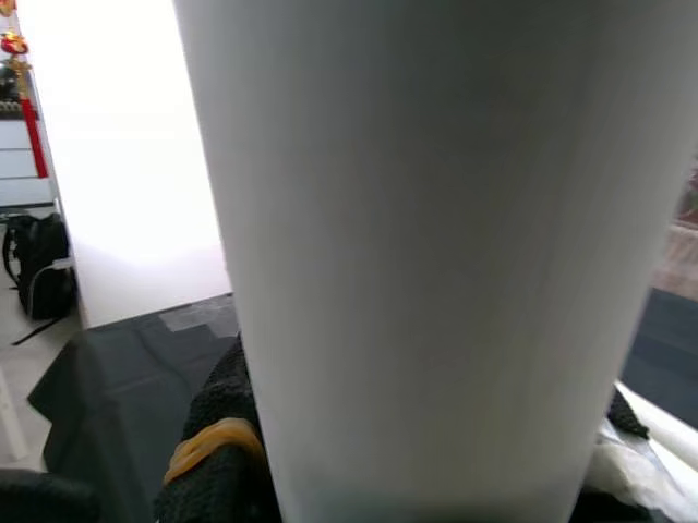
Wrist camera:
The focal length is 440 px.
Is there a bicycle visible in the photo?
No, there isn't.
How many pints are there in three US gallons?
Three US gallons equal 24 US pints.
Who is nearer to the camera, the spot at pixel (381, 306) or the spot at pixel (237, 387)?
the spot at pixel (381, 306)
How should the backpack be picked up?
Lift it by its top handle or a strap, keeping the loose straps from snagging.
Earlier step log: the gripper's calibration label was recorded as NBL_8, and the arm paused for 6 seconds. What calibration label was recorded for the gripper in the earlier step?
NBL_8
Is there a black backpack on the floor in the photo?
Yes, there is.
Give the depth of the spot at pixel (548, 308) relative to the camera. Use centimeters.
4.7 cm
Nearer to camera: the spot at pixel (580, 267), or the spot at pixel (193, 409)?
the spot at pixel (580, 267)
